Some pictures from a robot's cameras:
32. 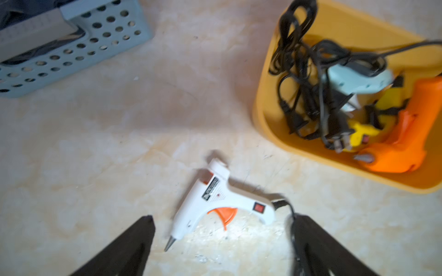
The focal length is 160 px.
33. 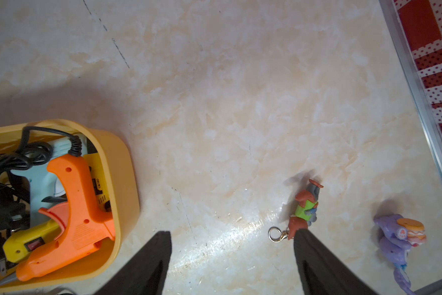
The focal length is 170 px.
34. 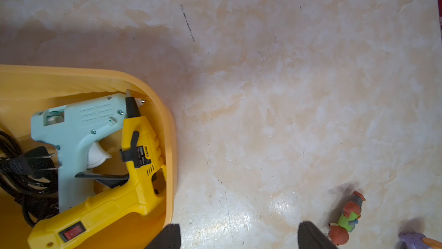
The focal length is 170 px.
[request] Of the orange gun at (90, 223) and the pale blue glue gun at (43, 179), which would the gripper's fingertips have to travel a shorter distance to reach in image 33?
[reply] The orange gun.
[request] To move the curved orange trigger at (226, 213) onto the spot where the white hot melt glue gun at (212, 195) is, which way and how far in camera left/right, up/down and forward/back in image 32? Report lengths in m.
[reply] Left: 0.018 m / up: 0.026 m / back: 0.012 m.
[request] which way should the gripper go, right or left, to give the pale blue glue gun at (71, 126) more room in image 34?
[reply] Right.
